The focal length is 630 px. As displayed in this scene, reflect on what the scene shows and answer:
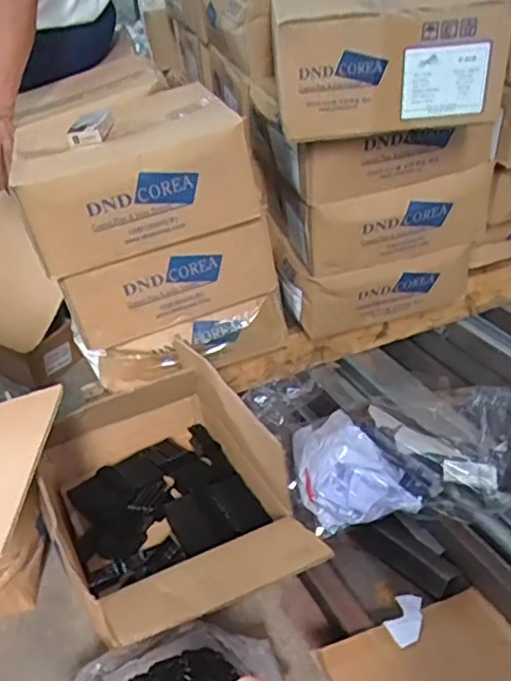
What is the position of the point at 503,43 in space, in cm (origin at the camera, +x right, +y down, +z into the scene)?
(30.7, -36.6, 80.7)

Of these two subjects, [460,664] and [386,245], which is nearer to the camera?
[460,664]

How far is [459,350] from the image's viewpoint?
1211 millimetres

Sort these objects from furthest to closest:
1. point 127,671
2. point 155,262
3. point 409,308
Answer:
point 409,308 > point 155,262 > point 127,671

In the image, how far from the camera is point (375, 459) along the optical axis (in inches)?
35.89

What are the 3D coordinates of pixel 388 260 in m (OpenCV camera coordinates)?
(0.215, -0.128, 1.033)

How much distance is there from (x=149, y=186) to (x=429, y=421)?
1.759 ft

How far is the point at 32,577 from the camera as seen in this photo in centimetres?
88.7

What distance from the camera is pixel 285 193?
103.8 centimetres

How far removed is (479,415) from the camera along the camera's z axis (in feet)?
3.096

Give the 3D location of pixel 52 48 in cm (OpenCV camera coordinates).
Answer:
(-38.0, -54.5, 119.5)

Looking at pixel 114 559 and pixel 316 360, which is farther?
pixel 316 360

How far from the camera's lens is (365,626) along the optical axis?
0.824m

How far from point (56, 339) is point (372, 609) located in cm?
75.9

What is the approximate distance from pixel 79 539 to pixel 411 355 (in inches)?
26.62

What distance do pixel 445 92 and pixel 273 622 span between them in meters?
0.724

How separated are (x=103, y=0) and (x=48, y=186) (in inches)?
26.07

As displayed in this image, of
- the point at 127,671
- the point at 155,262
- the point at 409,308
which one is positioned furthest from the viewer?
the point at 409,308

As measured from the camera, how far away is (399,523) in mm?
937

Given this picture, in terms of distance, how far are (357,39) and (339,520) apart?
2.054 feet

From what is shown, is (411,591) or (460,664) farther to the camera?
(411,591)

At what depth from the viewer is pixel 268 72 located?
100.6cm

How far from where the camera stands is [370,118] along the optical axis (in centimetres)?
81.4
